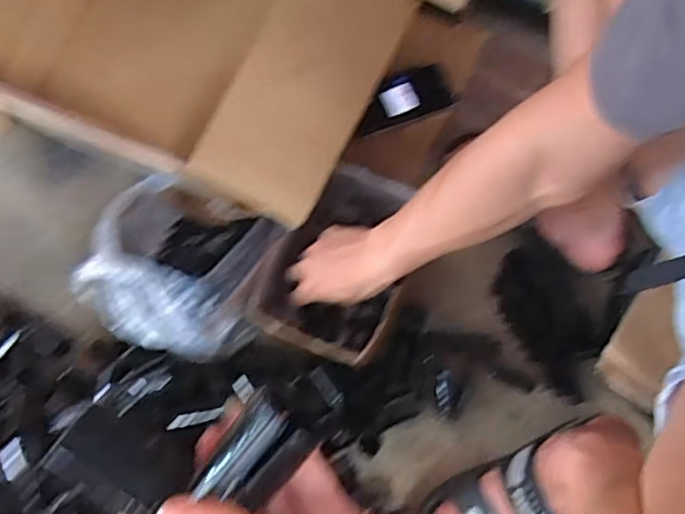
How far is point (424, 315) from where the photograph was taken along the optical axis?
771 mm

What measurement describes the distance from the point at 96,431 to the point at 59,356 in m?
0.17

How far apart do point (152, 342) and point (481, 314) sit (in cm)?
38.5

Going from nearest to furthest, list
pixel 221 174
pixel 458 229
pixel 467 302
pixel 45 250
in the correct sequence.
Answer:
pixel 458 229 → pixel 221 174 → pixel 467 302 → pixel 45 250

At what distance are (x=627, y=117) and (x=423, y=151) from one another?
471mm

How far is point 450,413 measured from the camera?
0.74 meters

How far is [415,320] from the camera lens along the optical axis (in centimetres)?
77.0

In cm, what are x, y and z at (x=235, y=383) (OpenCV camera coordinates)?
(-11.4, 13.5, 68.5)

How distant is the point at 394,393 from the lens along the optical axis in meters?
0.74

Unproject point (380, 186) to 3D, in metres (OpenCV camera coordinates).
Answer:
(0.044, -0.082, 0.745)

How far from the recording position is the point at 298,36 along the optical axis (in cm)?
68.1

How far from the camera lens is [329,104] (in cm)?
68.5

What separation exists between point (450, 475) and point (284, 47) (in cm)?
50.8

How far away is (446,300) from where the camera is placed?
0.79m

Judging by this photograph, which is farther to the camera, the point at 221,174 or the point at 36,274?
the point at 36,274

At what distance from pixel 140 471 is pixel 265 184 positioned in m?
0.32

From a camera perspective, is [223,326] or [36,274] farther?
[36,274]

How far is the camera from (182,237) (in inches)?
32.78

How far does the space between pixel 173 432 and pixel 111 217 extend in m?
0.27

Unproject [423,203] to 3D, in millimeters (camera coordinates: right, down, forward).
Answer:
(73, -49, 576)

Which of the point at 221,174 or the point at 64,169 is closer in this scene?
the point at 221,174

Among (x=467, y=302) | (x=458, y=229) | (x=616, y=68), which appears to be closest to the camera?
(x=616, y=68)

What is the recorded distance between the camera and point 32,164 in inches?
34.16
